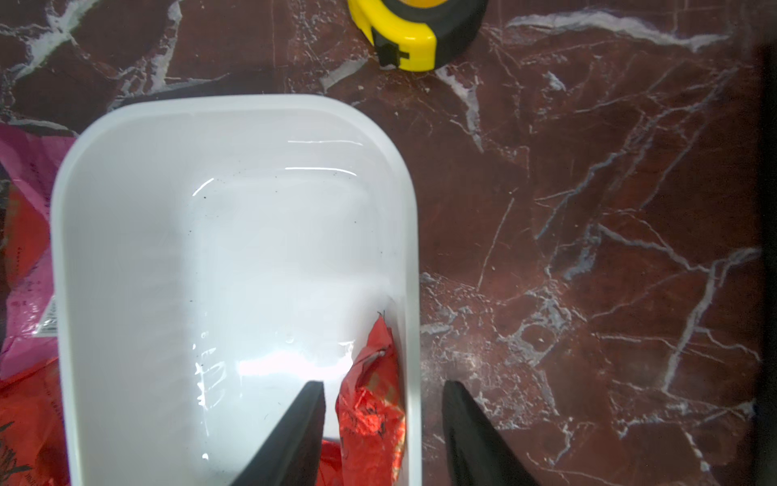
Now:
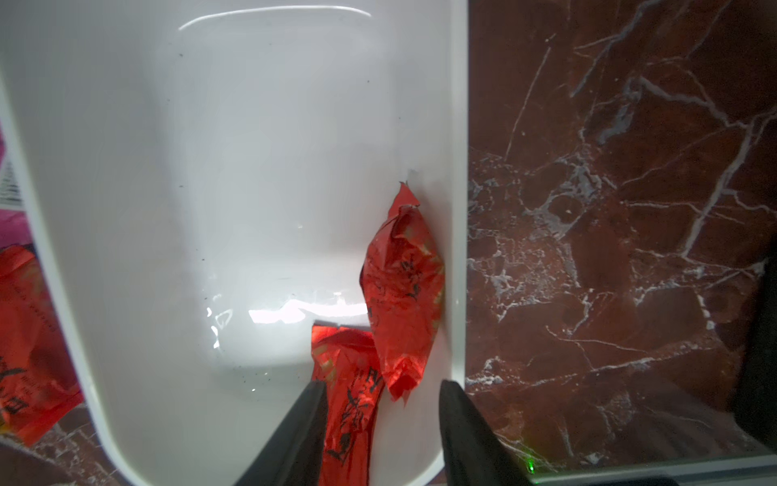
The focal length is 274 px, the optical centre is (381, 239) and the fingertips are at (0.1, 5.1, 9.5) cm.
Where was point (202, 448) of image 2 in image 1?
out of view
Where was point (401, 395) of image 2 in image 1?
out of view
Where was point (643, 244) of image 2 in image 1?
[619, 376]
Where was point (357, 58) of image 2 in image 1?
[346, 207]
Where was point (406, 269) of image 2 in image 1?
[371, 414]
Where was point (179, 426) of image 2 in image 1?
out of view
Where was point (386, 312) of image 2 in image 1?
[356, 446]
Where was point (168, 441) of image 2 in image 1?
out of view
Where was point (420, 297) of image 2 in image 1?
[386, 438]
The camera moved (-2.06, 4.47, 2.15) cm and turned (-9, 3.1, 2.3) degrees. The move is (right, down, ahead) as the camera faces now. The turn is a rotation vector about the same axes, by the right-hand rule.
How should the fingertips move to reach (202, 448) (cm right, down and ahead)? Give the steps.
Same point in image 1: out of view, so can't triangulate
Depth by eye ≈ 15.1 cm
Right of the camera ≈ -9.9 cm
Down from the camera ≈ 10.8 cm
From the fingertips = (right, down, depth) − fingertips = (-9.9, 10.8, 15.1) − (0.1, 5.1, 9.5) = (-10.0, 5.7, 5.6) cm
Between the fingers? no
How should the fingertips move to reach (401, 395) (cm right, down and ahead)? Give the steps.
Same point in image 1: out of view, so can't triangulate
Depth by eye ≈ 12.7 cm
Right of the camera ≈ 0.9 cm
Down from the camera ≈ 6.8 cm
From the fingertips = (right, down, depth) − fingertips = (0.9, 6.8, 12.7) − (0.1, 5.1, 9.5) = (0.8, 1.7, 3.2) cm
Between the fingers? no
